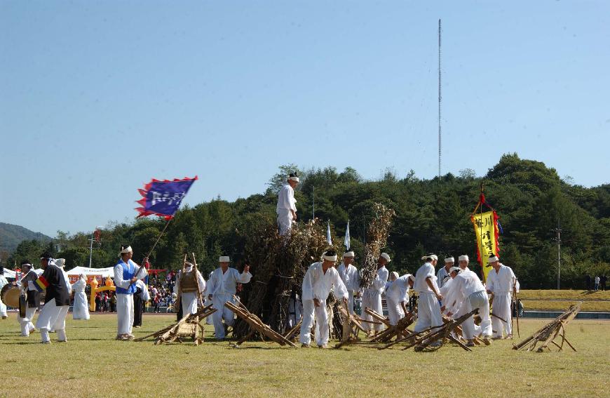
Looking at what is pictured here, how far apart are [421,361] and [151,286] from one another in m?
35.0

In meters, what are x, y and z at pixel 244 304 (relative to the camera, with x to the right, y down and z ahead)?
(-1.33, 2.32, 16.98)

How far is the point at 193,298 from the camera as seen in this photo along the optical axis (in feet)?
61.7

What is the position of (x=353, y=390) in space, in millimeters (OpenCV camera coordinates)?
(528, 2106, 8531)

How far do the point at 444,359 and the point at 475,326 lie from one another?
13.2ft

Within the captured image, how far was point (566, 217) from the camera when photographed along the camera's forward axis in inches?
2837

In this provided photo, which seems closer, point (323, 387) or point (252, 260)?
point (323, 387)

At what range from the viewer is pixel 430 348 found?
13703 millimetres

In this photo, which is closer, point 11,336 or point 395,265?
point 11,336

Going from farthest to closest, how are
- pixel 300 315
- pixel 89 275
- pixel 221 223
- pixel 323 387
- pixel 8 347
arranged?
pixel 221 223, pixel 89 275, pixel 300 315, pixel 8 347, pixel 323 387

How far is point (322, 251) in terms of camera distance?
55.6 feet

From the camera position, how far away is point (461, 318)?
526 inches

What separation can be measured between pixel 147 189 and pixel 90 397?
1005 centimetres

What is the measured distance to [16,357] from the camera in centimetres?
1195

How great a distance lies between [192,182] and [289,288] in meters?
3.38

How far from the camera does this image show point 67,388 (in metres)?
8.55

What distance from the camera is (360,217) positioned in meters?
77.1

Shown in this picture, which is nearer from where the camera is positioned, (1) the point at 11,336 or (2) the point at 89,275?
(1) the point at 11,336

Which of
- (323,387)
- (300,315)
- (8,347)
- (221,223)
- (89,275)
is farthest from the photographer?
(221,223)

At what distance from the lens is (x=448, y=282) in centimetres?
1634

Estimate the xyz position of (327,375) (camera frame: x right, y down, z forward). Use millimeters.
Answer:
(281, 2241, 9875)

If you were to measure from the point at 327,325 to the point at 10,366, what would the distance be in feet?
19.3

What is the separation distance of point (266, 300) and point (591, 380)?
859 centimetres
